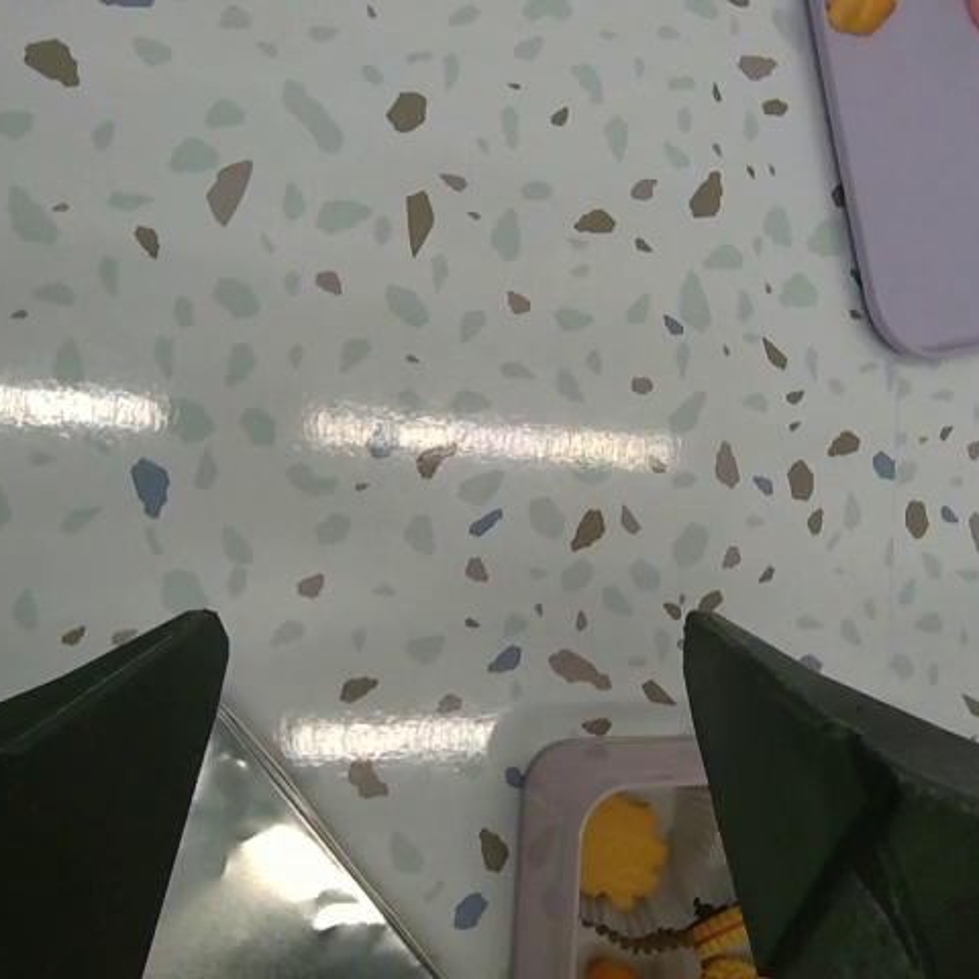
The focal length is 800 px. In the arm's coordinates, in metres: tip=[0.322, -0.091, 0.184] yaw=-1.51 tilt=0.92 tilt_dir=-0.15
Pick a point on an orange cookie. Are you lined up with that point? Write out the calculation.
Orange cookie: at (625, 855)
Where the gripper would land if lowered vertically: (352, 578)
Gap right in the picture ~ 0.106 m
Gap up in the picture ~ -0.111 m
Picture right, in the arm's axes = (cos(yaw), sin(yaw)) = (cos(-1.51), sin(-1.51)) = (0.061, -0.998)
Picture up, in the arm's axes = (-sin(yaw), cos(yaw)) = (0.998, 0.061)
Move = gap right * picture right + gap up * picture up = 0.106 * (0.061, -0.998) + (-0.111) * (0.998, 0.061) = (-0.104, -0.113) m
Goal = tip + move = (0.322, -0.091) + (-0.104, -0.113) = (0.218, -0.204) m
Length of the move = sqrt((-0.104)**2 + (-0.113)**2) = 0.154 m
Lined up (within 0.02 m)? 0.154 >= 0.02, so no
